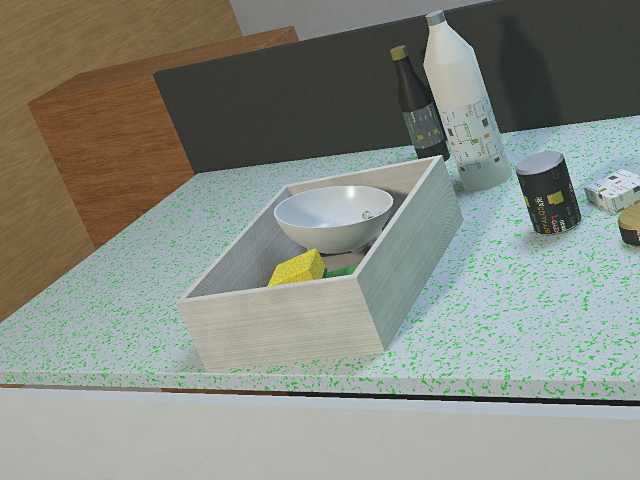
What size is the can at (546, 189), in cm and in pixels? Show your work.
Actual size ≈ 12.6 cm
Opposite edges: (536, 153), (560, 233)
Size in the image = sqrt((560 - 536)^2 + (233 - 153)^2) = 84 px
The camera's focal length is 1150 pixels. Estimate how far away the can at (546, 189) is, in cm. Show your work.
Distance = focal length * actual size / size in the image = 1150 * 12.6 / 84 = 172.5 cm
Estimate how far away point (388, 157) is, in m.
2.324
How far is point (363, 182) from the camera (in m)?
1.924
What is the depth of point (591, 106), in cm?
208.8
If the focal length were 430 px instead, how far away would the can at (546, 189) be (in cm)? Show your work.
Distance = focal length * actual size / size in the image = 430 * 12.6 / 84 = 64.5 cm
